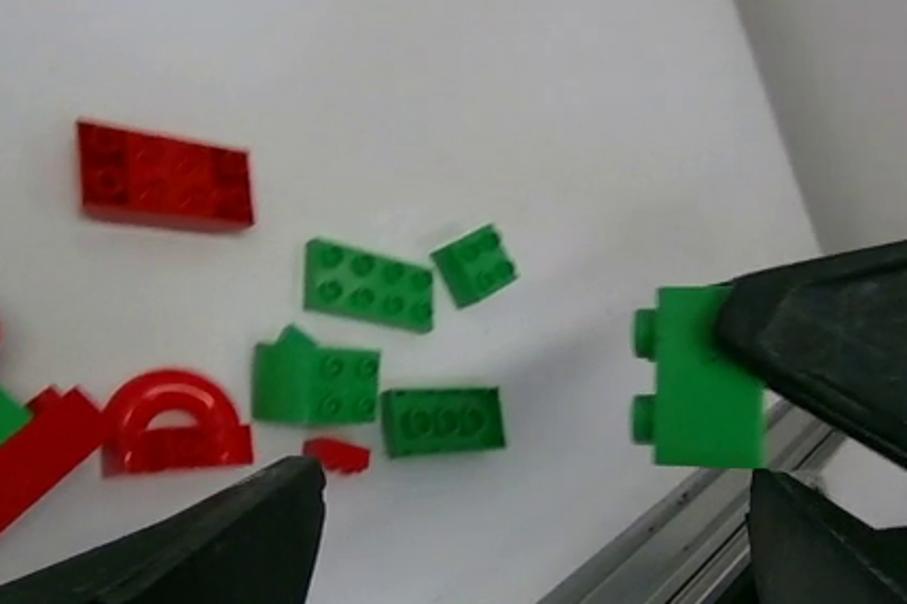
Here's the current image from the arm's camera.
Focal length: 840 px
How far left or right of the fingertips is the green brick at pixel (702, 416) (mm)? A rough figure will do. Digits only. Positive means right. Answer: +30
